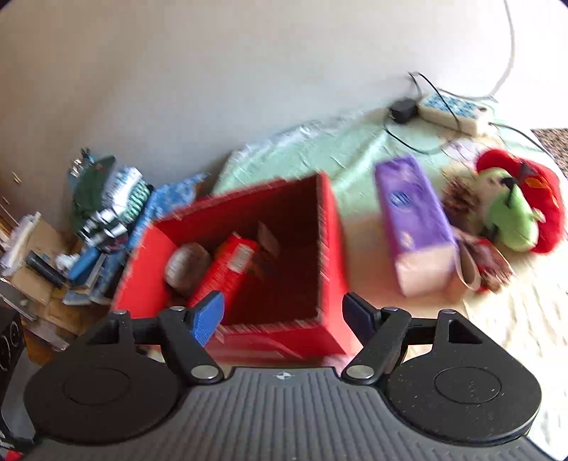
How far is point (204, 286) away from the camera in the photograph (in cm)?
31.0

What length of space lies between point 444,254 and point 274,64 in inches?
21.53

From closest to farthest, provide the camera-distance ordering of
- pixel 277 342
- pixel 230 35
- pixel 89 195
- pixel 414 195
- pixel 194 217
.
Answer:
pixel 277 342 < pixel 414 195 < pixel 194 217 < pixel 230 35 < pixel 89 195

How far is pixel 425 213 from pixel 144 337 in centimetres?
25.6

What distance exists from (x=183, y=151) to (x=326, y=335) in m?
0.742

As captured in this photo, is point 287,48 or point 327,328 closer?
point 327,328

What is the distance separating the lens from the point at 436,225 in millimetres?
226

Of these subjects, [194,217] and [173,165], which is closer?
[194,217]

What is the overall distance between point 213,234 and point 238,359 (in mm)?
192

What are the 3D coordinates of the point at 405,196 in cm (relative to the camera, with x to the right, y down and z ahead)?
(13.0, -3.7, 26.6)

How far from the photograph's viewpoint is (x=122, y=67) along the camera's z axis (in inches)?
21.16

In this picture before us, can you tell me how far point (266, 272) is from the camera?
358mm

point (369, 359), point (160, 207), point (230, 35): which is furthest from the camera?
point (160, 207)

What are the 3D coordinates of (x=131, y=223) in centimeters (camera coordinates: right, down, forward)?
(-44.9, -2.0, 68.4)

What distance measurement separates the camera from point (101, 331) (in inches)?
2.71

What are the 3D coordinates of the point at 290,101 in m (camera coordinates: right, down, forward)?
(0.014, -0.321, 0.604)

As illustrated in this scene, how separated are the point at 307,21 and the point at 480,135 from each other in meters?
0.429

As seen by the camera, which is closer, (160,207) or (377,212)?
(377,212)

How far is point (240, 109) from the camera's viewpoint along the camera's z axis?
637 millimetres

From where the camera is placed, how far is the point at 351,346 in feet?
0.800

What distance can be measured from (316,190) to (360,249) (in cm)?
11.0

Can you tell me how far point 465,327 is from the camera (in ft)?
0.227

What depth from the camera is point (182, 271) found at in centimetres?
42.4
